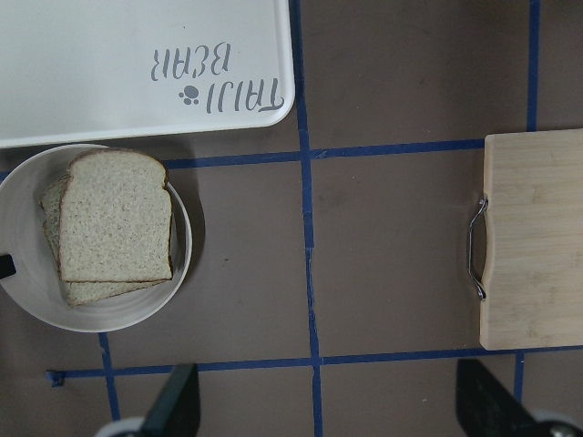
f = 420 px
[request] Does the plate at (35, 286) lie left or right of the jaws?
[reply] Left.
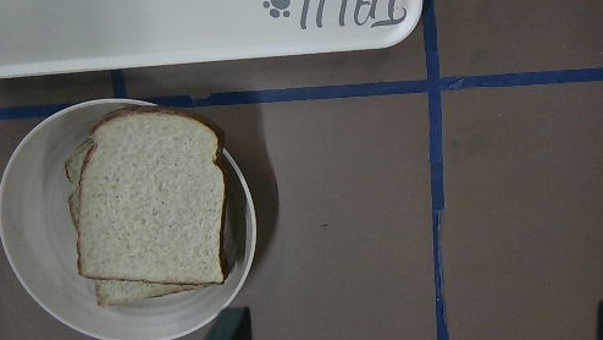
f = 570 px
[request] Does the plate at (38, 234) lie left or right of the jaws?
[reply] Left.
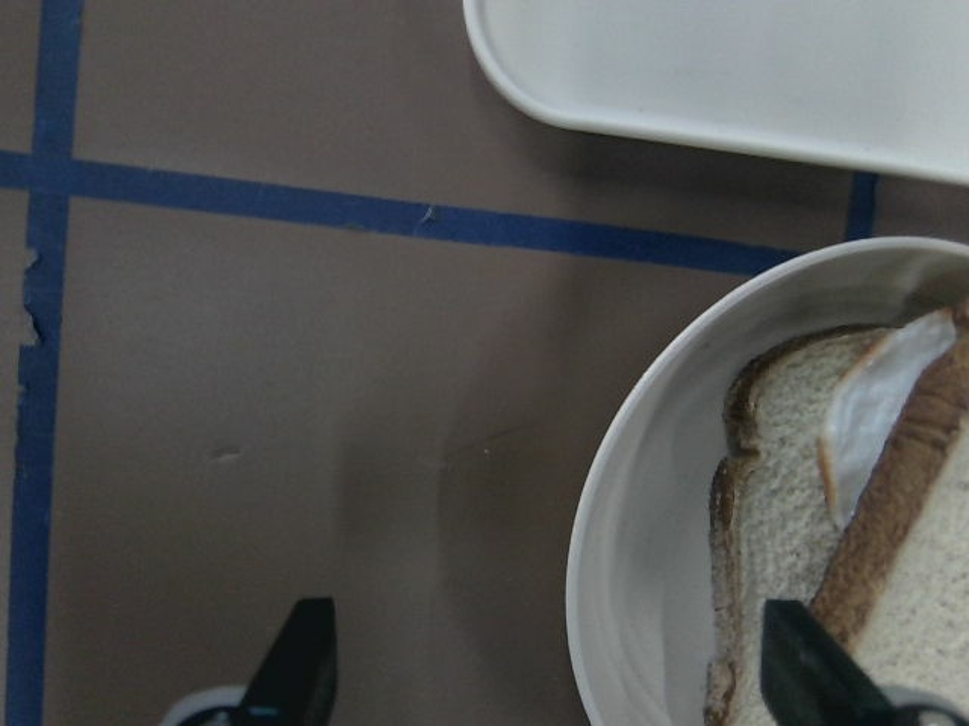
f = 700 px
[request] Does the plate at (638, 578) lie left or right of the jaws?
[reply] Right.
